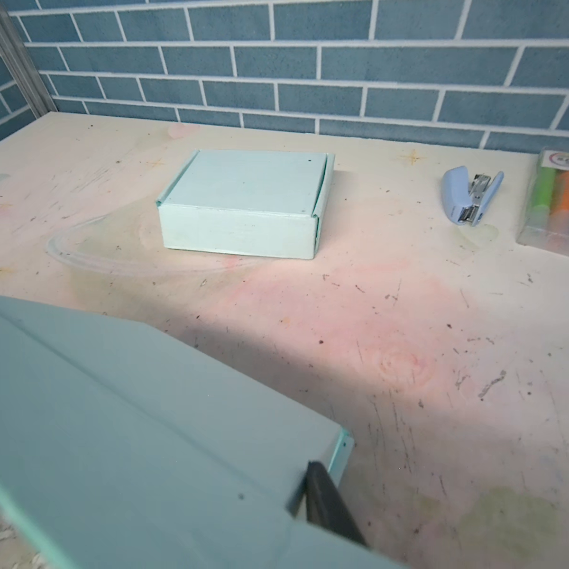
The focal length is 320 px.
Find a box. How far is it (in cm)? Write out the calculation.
Pixel: (244, 202)
Edges: (159, 196), (325, 206)
Apparent span = √((325 − 159)² + (206 − 196)²) = 166 px
Physical span ≈ 15.9 cm
Distance from the camera = focal length × physical span / apparent span = 320 × 15.9 / 166 = 30.7 cm
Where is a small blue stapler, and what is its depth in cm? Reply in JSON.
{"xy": [465, 196], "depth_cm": 29.7}
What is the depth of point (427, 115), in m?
0.417
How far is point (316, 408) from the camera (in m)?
0.213
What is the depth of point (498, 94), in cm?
37.4
